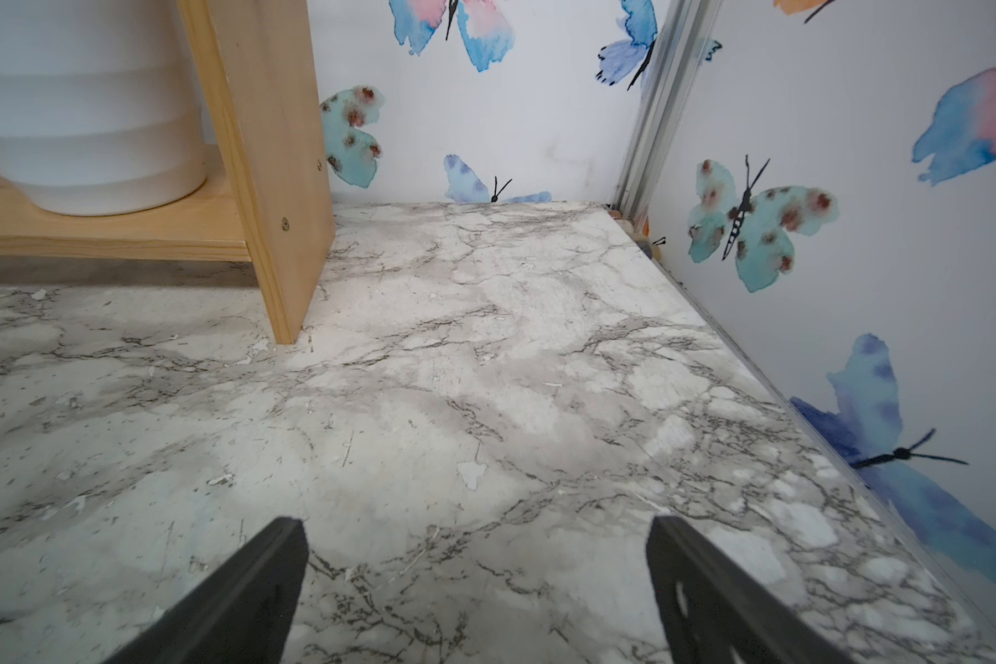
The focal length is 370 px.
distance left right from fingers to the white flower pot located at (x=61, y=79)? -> Left: 0.182 metres.
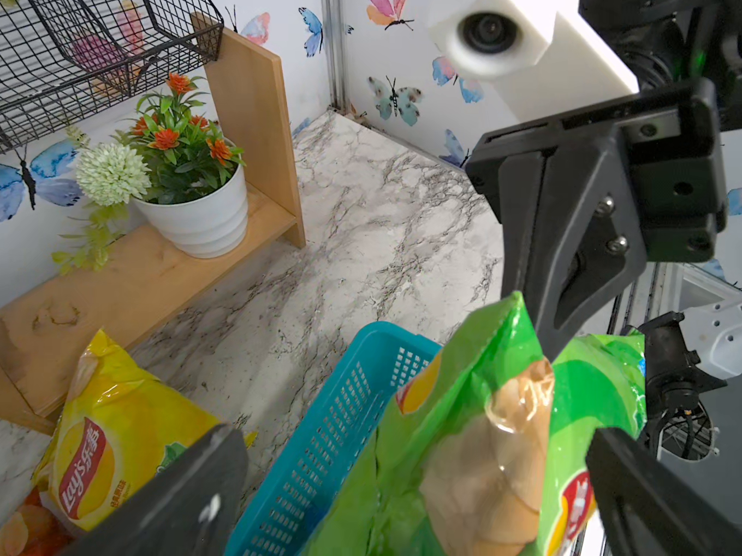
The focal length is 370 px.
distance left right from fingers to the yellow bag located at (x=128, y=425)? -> Left: 0.261 metres.
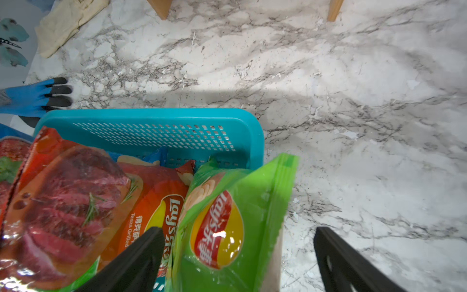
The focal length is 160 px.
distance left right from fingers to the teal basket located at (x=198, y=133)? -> Left: 0.050 metres.
